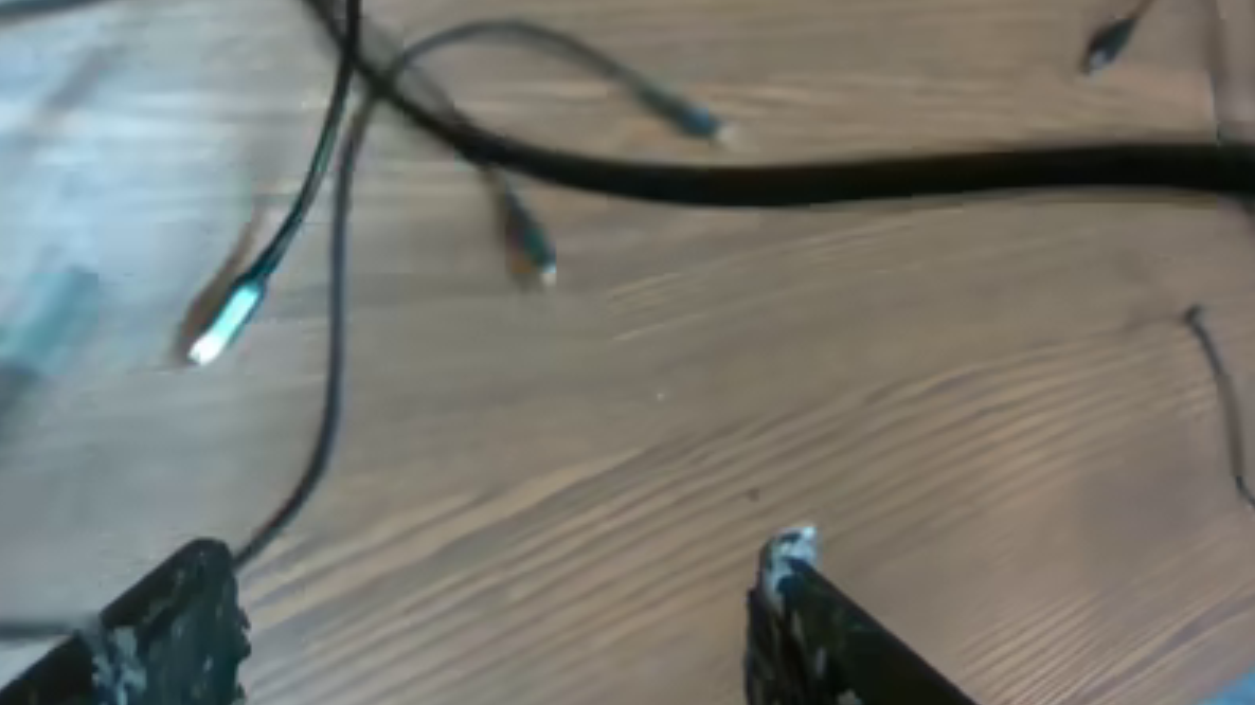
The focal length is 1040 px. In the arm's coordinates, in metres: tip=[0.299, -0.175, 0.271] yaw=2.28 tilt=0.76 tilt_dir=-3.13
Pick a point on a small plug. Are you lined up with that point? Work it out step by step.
Small plug: at (246, 293)
Spot straight below the gripper: (48, 408)
Error right in the picture ≈ 0.064 m
Error up in the picture ≈ 0.040 m
Picture right, in the arm's axes = (cos(yaw), sin(yaw)) = (cos(2.28), sin(2.28)) = (-0.651, 0.759)
Picture up, in the arm's axes = (-sin(yaw), cos(yaw)) = (-0.759, -0.651)
Move = error right · picture right + error up · picture up = 0.064 · (-0.651, 0.759) + 0.040 · (-0.759, -0.651) = (-0.072, 0.023) m
New position = tip + move = (0.299, -0.175) + (-0.072, 0.023) = (0.227, -0.152) m
Distance to move = √((-0.072)² + 0.023²) = 0.076 m
Lined up (within 0.02 m)? 0.076 ≥ 0.02, so no
